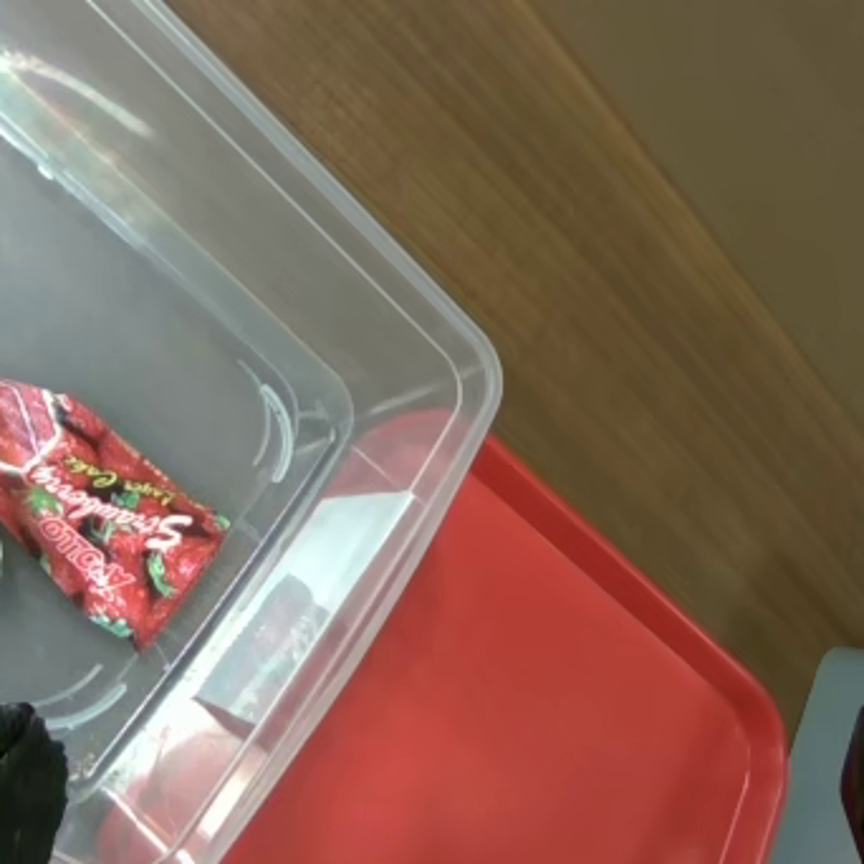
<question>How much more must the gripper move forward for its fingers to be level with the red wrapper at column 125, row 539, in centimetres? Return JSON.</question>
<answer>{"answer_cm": 16.3}</answer>
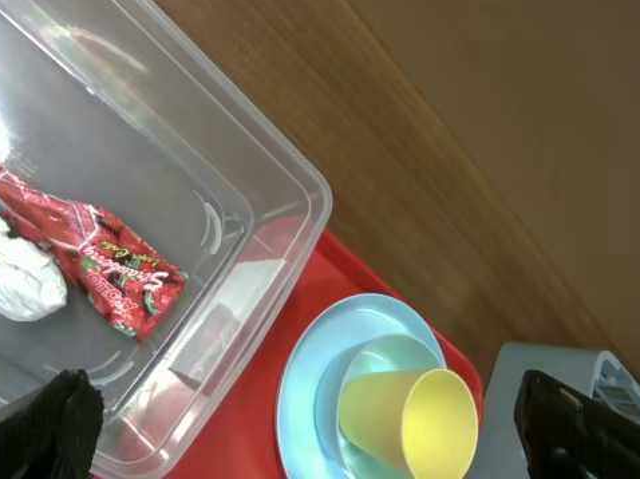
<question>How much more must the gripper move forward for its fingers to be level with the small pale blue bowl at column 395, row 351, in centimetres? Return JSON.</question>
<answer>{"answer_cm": 20.5}</answer>
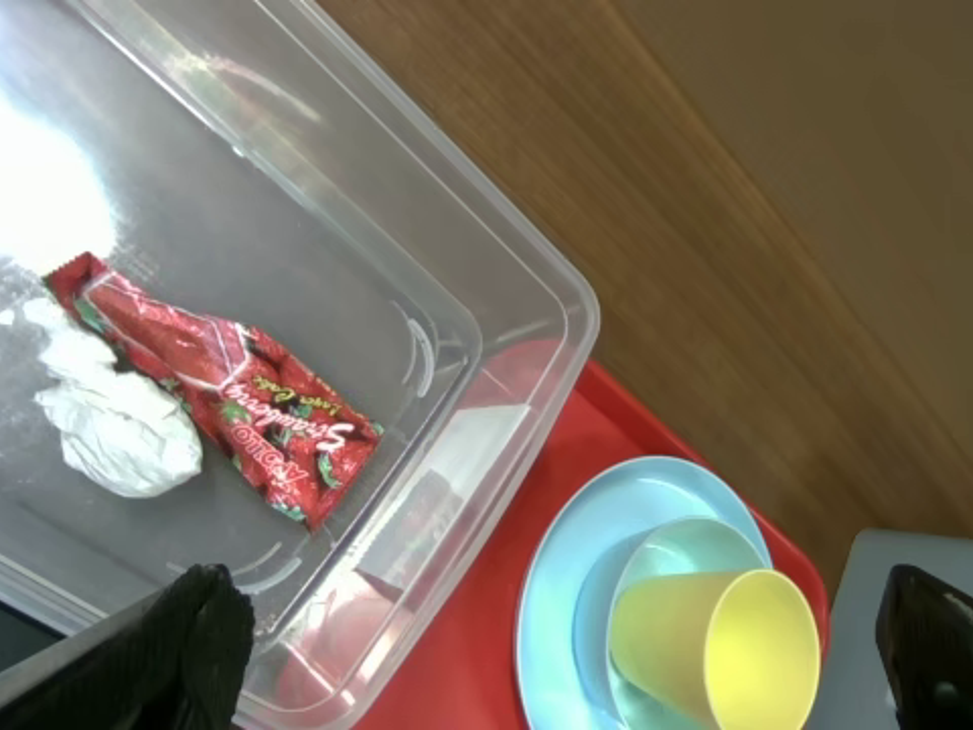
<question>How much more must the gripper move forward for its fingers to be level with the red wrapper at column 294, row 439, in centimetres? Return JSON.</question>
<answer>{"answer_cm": 16.3}</answer>
